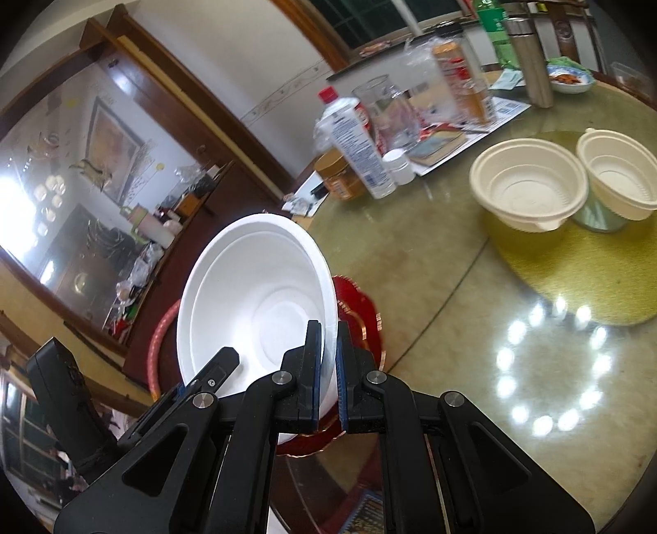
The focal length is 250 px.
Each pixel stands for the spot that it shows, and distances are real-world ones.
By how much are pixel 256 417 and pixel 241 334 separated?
0.493 ft

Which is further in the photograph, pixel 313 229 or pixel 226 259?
pixel 313 229

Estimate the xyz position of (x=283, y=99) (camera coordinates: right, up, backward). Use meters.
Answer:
(-0.290, 1.151, -1.433)

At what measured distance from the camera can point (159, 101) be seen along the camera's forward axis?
1022mm

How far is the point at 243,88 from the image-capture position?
4.516 ft

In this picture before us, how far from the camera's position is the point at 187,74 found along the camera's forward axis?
1075 millimetres

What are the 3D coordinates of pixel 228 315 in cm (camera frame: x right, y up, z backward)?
(-8.2, -4.0, -20.2)

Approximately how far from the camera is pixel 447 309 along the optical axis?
0.258 metres

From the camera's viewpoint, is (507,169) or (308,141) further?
(308,141)

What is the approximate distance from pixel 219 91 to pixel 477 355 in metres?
2.026

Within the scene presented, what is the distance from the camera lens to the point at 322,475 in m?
0.210

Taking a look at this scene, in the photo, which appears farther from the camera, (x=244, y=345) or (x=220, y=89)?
(x=220, y=89)

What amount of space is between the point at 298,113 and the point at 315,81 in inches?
10.80

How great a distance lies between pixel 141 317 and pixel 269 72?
159.7cm

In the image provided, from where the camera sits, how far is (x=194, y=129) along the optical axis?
1201mm

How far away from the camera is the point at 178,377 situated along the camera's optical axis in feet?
2.881

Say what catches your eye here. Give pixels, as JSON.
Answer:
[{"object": "steel flask", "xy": [530, 54]}, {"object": "round glass-topped table", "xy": [431, 267]}, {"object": "yellow-green mat", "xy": [575, 279]}, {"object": "glass jug", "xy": [386, 111]}]

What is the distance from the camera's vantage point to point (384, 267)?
346 mm
